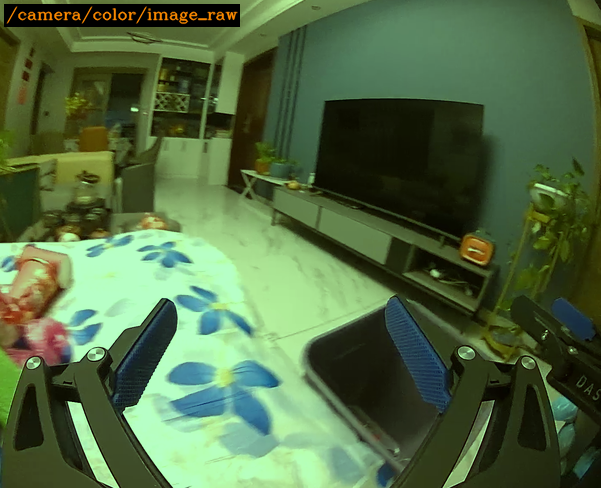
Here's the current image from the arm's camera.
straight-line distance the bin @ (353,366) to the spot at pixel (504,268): 1.47 meters
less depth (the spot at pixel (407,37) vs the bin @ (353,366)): The bin @ (353,366)
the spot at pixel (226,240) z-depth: 2.03 meters
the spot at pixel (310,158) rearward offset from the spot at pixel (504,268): 1.41 meters
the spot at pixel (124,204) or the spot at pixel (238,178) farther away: The spot at pixel (238,178)
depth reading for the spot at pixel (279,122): 3.03 meters
